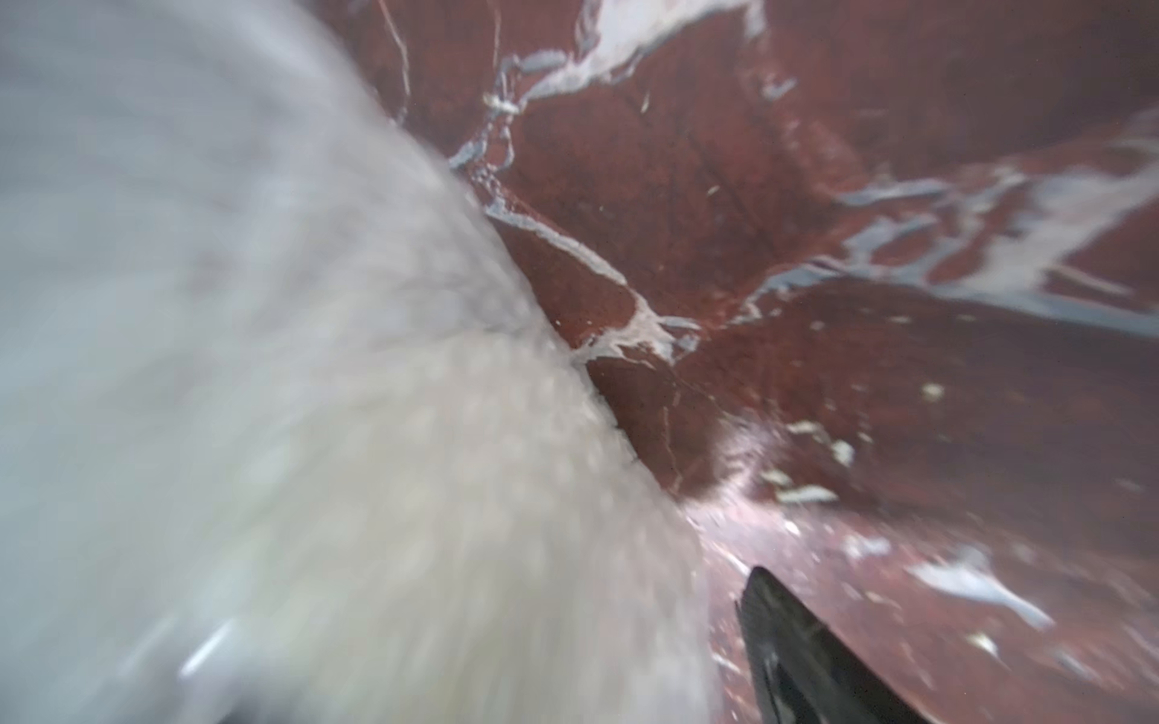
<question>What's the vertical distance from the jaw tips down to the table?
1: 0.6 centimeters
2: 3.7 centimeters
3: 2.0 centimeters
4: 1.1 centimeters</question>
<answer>2: 3.7 centimeters</answer>
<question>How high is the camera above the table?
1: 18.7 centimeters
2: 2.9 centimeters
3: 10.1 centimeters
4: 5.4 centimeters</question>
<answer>3: 10.1 centimeters</answer>
